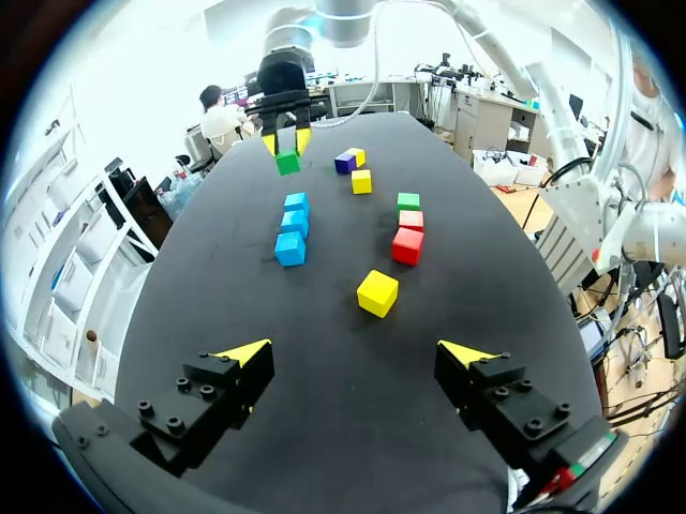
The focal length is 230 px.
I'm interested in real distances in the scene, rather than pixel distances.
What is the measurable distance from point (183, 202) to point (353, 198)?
2.045 m

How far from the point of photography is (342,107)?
225.6cm

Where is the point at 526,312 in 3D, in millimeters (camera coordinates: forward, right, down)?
(203, 204, 59)

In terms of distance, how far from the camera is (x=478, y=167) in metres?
1.643

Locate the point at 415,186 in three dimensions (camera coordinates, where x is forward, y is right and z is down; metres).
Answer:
(0.372, 0.109, -0.132)

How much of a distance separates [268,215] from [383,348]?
285 mm

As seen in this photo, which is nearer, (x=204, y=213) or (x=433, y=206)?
(x=433, y=206)

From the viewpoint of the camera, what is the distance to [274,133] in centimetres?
27.9

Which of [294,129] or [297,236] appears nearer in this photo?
[297,236]

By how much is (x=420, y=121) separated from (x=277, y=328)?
2.866m

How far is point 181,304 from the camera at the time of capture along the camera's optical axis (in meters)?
0.258

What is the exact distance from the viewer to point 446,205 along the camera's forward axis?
0.334 meters

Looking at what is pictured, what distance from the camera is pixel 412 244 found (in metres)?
0.247

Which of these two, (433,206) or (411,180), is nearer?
(433,206)

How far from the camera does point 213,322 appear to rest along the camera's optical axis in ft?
0.779

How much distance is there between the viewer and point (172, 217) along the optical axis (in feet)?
4.968

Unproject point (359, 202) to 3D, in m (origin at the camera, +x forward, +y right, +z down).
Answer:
(0.354, 0.010, -0.095)

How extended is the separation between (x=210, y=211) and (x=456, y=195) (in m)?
0.486

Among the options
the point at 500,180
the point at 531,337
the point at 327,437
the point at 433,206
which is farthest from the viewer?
the point at 500,180

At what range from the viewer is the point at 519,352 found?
0.579 feet

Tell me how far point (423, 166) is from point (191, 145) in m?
2.951

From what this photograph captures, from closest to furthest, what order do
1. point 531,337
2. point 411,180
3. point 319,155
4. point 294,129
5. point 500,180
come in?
point 531,337 < point 411,180 < point 319,155 < point 294,129 < point 500,180

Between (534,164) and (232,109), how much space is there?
114.57 inches
